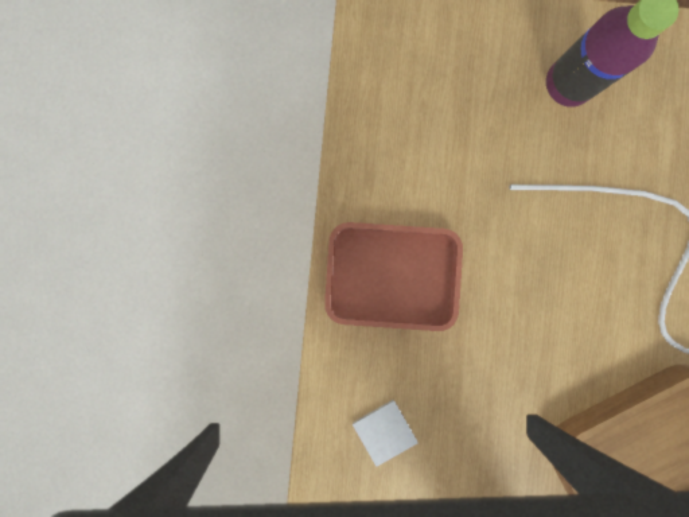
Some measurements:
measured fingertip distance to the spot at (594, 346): 15.6 in
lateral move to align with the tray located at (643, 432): 12.1 in to the right
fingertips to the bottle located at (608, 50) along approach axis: 8.3 in
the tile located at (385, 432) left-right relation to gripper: Right
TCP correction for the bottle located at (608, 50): 8.5 in to the right and 9.0 in up
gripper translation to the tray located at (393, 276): 1.8 in to the right, 1.3 in up and 11.8 in forward
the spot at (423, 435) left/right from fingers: 3.1 in to the right
